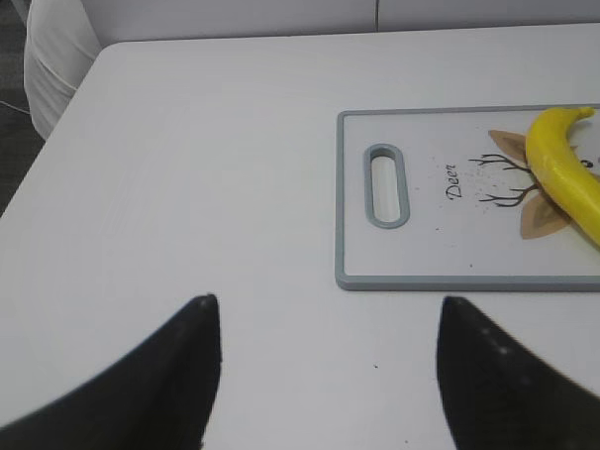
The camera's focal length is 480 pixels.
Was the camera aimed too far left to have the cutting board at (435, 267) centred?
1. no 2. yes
2. yes
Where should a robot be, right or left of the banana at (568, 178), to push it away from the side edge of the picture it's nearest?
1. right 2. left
1. right
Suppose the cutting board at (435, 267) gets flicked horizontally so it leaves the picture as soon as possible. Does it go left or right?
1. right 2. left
1. right
